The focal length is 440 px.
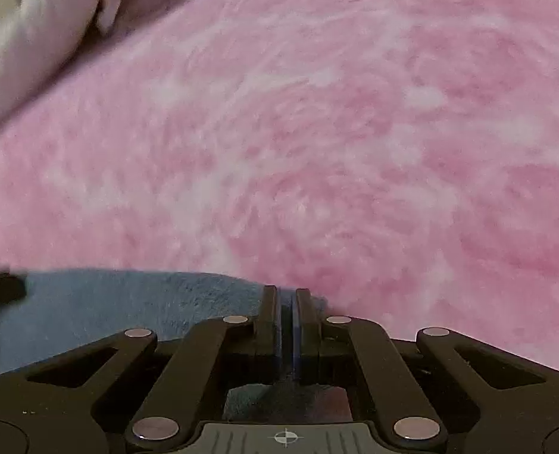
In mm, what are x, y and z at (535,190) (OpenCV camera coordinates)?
(108, -14, 164)

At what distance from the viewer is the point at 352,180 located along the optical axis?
0.215 meters

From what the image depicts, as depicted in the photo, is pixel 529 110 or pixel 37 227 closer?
pixel 529 110

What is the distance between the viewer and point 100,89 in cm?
47.4

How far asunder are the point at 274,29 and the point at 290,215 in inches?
10.02

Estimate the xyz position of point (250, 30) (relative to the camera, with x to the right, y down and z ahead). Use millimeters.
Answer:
(-30, -198, 416)

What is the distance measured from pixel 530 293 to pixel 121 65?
0.525 m

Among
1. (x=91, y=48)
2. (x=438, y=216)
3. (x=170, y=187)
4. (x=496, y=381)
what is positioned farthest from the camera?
(x=91, y=48)

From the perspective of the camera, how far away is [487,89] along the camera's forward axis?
21.9 centimetres

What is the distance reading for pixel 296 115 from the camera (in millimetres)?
274

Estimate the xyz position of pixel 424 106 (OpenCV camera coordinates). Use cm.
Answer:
(8.1, -6.6, 23.1)

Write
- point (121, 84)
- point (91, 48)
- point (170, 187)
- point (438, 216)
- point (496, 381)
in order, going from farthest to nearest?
point (91, 48) → point (121, 84) → point (170, 187) → point (438, 216) → point (496, 381)

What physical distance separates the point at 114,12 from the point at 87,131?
15.31 inches

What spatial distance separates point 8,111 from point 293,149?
634mm

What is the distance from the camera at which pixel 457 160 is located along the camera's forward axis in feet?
0.640

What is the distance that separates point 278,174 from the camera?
0.784 feet

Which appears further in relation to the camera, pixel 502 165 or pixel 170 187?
pixel 170 187

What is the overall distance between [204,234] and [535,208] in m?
0.159

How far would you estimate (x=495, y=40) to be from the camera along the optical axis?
24.6cm

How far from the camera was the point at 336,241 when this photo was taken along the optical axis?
19.3 cm

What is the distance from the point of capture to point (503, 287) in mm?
145

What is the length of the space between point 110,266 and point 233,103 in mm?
151
